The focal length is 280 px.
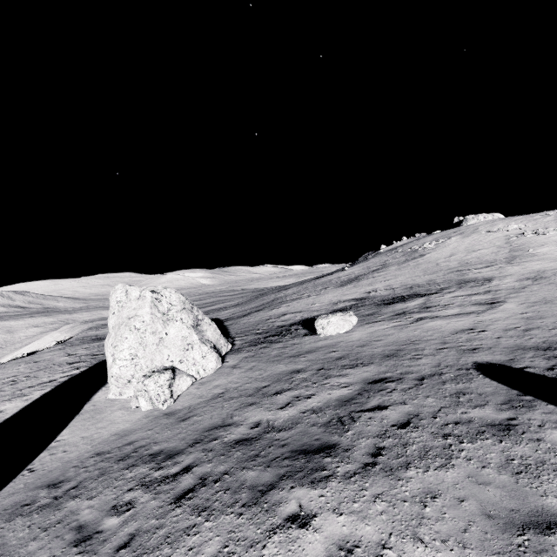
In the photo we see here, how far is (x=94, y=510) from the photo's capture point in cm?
745

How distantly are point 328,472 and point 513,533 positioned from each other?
10.4 feet

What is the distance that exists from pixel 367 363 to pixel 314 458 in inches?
235

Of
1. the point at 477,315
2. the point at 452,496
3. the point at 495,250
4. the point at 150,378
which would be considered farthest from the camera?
the point at 495,250

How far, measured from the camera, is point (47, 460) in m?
11.1

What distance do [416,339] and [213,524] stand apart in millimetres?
11505

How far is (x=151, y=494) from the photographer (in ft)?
24.2

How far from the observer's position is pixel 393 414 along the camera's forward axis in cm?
786

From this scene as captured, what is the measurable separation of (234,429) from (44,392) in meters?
20.3

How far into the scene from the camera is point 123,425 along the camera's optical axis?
12.6 meters

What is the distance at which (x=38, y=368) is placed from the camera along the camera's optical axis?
2967cm

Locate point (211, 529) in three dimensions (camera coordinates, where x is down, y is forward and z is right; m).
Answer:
(5.09, 5.65, -1.35)

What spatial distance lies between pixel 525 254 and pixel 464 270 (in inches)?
324

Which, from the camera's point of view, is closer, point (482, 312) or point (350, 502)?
point (350, 502)

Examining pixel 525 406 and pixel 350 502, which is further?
pixel 525 406

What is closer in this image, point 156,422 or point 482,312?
point 156,422

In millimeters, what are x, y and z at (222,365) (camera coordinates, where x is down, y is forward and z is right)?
(5148, 16391, -3304)

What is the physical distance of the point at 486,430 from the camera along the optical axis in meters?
6.57

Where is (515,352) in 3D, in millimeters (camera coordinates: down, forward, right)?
(2766, 10352, 8815)

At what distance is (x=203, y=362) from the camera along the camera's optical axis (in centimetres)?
1463

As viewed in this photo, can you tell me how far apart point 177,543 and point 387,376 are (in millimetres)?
7879

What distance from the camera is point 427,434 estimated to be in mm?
6793

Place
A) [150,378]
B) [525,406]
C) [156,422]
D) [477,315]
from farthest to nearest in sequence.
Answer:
1. [477,315]
2. [150,378]
3. [156,422]
4. [525,406]
